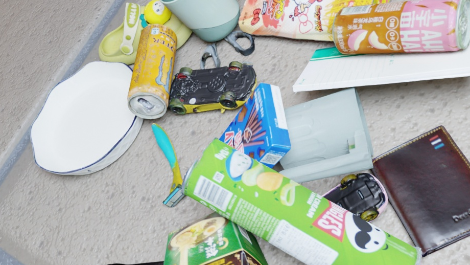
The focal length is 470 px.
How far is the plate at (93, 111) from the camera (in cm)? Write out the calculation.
Edges: (87, 64), (86, 174)
Physical span ~ 17.6 cm
Span in pixels = sqrt((87 - 86)**2 + (174 - 64)**2) = 110 px
Distance = focal length * physical span / span in pixels = 470 * 17.6 / 110 = 75.2 cm
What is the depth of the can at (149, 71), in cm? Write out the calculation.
Edges: (159, 24), (145, 119)
Physical span ~ 14.2 cm
Span in pixels = sqrt((159 - 145)**2 + (119 - 24)**2) = 96 px
Distance = focal length * physical span / span in pixels = 470 * 14.2 / 96 = 69.5 cm
